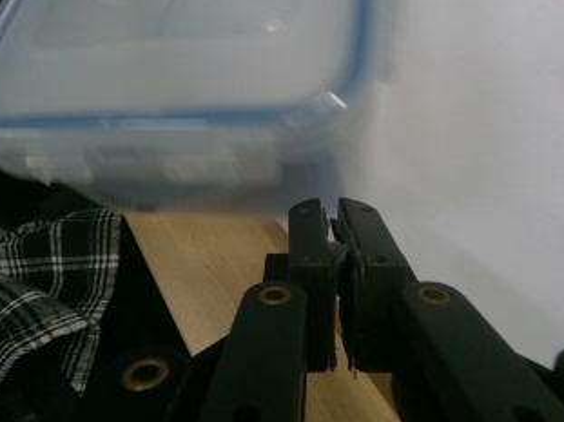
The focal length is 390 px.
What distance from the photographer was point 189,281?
0.176 m

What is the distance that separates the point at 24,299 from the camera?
0.783 feet

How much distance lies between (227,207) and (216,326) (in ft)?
0.177

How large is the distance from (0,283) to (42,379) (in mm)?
68

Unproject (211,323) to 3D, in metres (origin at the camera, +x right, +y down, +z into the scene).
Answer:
(-0.029, 0.047, 0.165)

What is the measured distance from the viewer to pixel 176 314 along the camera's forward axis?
0.172m

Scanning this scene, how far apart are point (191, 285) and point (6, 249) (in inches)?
7.62

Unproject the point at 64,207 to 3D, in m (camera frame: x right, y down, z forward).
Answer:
(-0.167, -0.003, 0.308)

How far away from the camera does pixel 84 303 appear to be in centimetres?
25.9

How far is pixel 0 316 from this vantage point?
23.1cm

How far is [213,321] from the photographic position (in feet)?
0.541

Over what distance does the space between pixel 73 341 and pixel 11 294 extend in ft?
0.161

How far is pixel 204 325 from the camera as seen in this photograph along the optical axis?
165 mm

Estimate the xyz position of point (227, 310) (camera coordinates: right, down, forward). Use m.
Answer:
(-0.023, 0.042, 0.165)

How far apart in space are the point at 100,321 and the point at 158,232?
10.2 cm

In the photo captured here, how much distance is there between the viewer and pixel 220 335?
6.32 inches

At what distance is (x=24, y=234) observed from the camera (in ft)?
0.954
